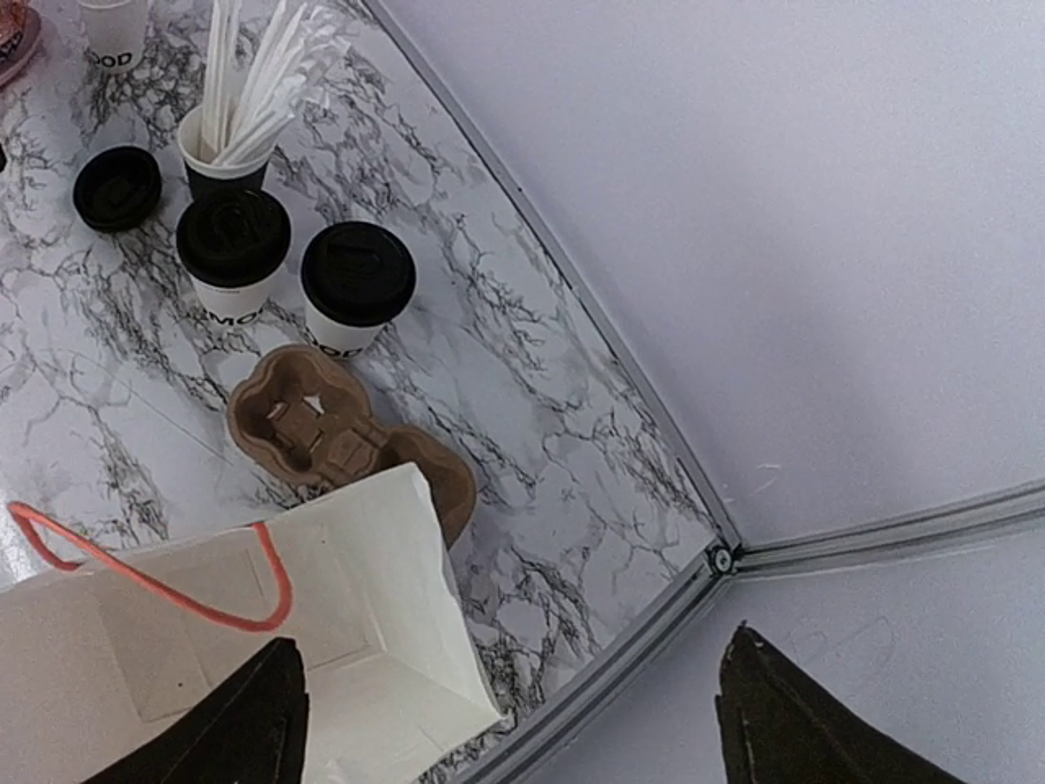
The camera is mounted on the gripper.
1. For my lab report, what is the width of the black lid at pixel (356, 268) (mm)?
Approximately 85mm.
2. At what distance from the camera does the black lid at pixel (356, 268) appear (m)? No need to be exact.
Approximately 0.40m.
